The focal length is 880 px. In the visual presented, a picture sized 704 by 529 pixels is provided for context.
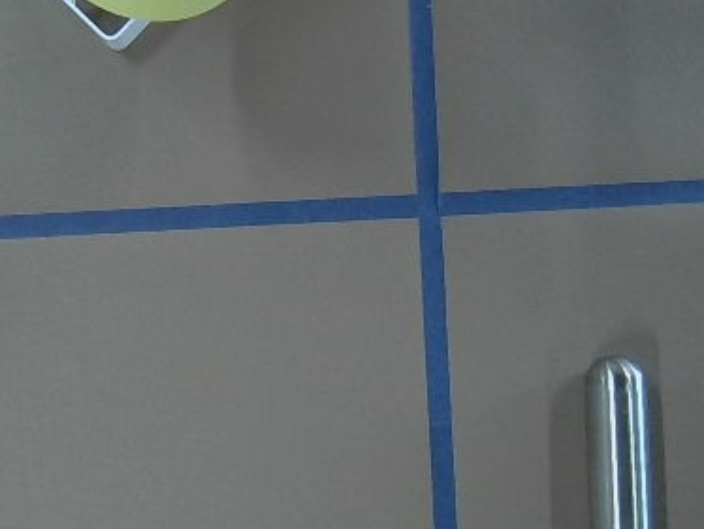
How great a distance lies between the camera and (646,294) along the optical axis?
377 mm

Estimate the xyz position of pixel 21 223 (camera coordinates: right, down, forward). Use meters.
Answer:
(-0.140, -0.018, 0.369)

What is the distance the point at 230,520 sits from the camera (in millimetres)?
363

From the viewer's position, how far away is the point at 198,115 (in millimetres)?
375

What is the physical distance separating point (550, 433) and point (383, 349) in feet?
0.262

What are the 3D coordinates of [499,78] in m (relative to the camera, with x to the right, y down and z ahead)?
(0.062, -0.078, 0.381)

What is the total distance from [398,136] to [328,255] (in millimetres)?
58

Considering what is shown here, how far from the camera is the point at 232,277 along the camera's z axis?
371 millimetres

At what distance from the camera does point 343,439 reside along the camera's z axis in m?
0.368

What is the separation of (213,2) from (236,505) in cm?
20.1

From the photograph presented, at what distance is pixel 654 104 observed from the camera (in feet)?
1.257

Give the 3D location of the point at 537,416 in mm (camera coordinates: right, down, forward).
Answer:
(79, 65, 372)

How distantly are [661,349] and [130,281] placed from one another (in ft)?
0.746

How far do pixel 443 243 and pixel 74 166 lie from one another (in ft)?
0.524

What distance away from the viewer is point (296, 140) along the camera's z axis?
37.6cm

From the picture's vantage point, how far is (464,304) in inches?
14.73

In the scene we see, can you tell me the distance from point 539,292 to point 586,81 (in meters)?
0.091

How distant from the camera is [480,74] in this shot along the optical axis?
0.381 meters
